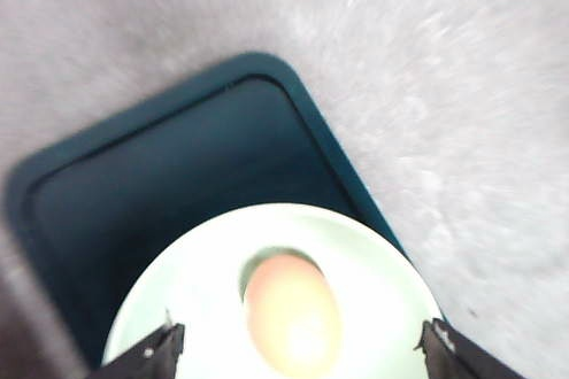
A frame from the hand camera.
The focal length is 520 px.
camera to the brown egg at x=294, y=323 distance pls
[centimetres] 24.2 centimetres
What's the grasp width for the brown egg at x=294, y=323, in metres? 0.043 metres
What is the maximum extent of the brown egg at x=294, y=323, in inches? 2.5 inches
